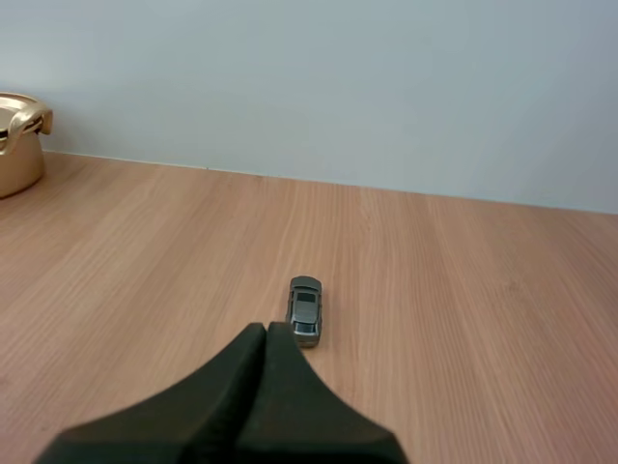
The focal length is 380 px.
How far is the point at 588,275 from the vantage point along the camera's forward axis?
1.190 feet

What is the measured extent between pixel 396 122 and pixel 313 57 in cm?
11.7

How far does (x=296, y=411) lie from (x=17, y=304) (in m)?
0.31

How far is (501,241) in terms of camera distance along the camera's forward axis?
40.2 centimetres

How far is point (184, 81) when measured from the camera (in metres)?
0.43

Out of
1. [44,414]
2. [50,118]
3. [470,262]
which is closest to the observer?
[44,414]

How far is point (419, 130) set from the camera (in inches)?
17.03

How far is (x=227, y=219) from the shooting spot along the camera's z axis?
1.309 ft

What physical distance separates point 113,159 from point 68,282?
24.7 cm

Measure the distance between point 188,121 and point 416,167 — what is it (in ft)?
0.94

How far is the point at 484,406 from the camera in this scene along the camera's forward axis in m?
0.24

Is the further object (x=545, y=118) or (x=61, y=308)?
(x=545, y=118)

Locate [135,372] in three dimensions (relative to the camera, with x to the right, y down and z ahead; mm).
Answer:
(-116, 90, 244)

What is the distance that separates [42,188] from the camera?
42.6 cm

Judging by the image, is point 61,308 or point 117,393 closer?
point 117,393

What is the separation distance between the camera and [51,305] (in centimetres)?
28.4

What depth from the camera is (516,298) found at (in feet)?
1.08

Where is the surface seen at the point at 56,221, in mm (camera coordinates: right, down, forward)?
(-257, -14, 374)

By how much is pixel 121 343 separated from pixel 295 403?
0.789ft

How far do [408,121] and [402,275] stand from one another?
0.19m

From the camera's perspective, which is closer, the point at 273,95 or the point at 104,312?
the point at 104,312

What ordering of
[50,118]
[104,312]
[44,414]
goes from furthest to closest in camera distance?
1. [50,118]
2. [104,312]
3. [44,414]

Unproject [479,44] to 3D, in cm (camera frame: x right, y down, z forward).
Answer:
(17.0, -19.4, 37.6)
